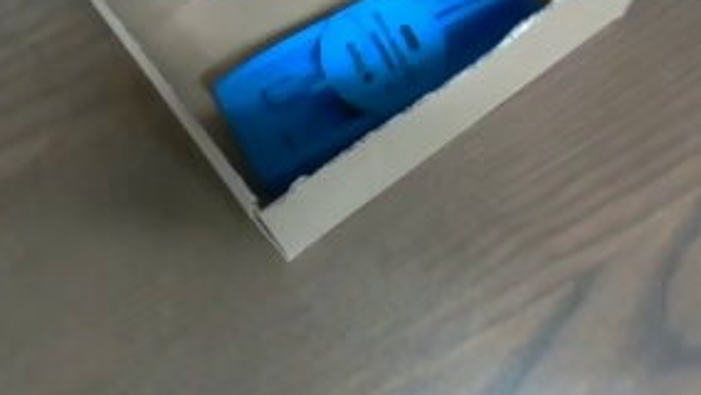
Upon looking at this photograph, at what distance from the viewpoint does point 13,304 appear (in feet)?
1.17

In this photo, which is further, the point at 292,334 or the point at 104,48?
the point at 104,48

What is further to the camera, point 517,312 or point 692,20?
point 692,20

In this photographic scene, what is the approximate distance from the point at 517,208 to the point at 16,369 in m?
0.23

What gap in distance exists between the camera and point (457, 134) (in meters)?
0.37

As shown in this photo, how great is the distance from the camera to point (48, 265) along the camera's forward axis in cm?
36.1

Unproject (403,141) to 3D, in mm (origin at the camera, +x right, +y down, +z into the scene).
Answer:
(19, -20, 296)

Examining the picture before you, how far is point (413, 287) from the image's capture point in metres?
0.35

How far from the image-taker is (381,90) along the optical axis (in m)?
0.34

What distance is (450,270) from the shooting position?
0.35 metres

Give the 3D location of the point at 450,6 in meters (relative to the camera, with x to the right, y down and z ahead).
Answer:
(0.043, -0.082, 0.352)

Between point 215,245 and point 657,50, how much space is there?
0.721ft

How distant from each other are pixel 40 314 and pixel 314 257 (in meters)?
0.12

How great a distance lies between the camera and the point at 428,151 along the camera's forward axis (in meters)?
0.35

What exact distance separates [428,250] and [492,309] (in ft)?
0.12

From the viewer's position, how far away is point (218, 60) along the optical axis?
1.243 feet

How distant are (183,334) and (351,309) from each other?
2.94 inches

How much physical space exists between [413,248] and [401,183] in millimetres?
30

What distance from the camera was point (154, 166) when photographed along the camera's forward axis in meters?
0.37

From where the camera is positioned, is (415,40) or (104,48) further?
(104,48)

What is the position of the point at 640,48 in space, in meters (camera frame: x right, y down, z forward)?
(0.133, -0.068, 0.372)
